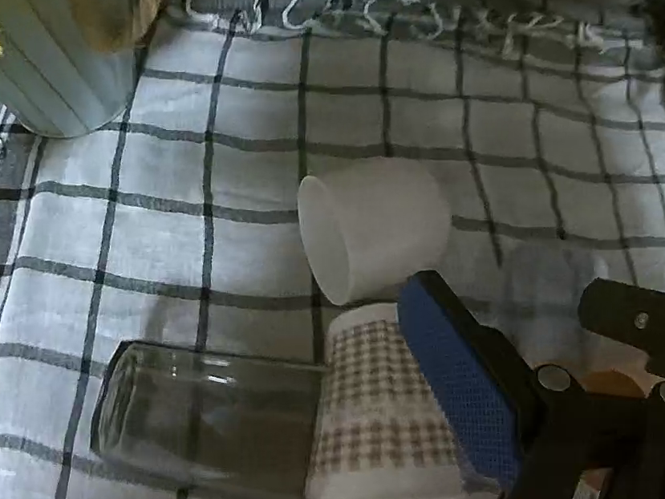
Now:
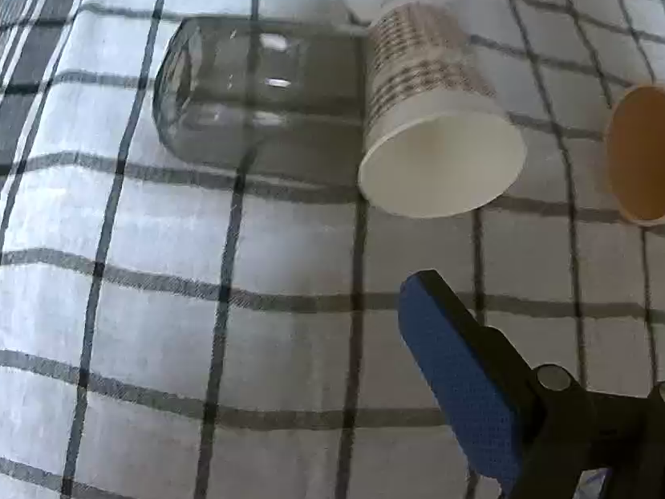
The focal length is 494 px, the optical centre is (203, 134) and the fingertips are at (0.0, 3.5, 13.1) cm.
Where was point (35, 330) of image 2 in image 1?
out of view
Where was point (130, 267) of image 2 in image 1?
out of view
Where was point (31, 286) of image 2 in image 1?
out of view
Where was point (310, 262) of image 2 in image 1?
out of view
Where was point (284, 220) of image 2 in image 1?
out of view
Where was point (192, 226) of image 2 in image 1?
out of view
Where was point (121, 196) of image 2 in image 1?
[69, 486]
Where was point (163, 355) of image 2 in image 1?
out of view
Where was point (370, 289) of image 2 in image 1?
out of view
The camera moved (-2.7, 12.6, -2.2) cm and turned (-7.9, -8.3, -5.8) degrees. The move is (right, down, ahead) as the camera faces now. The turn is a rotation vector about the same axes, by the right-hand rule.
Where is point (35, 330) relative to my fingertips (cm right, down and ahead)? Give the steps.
In image 1: out of view, so can't triangulate
Depth ≈ 20.3 cm
Right of the camera ≈ -7.6 cm
Down from the camera ≈ 8.9 cm
Offset = (right, down, depth) − fingertips = (-7.6, 8.9, 20.3) − (0.0, 3.5, 13.1) = (-7.6, 5.4, 7.2) cm
Would closing now pinch that exact spot? no
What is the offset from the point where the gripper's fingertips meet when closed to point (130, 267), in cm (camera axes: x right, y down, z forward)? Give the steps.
In image 1: out of view, so can't triangulate
Depth ≈ 21.9 cm
Right of the camera ≈ -3.4 cm
Down from the camera ≈ 6.1 cm
Offset = (right, down, depth) − fingertips = (-3.4, 6.1, 21.9) − (0.0, 3.5, 13.1) = (-3.4, 2.6, 8.8) cm
Would closing now pinch that exact spot? no
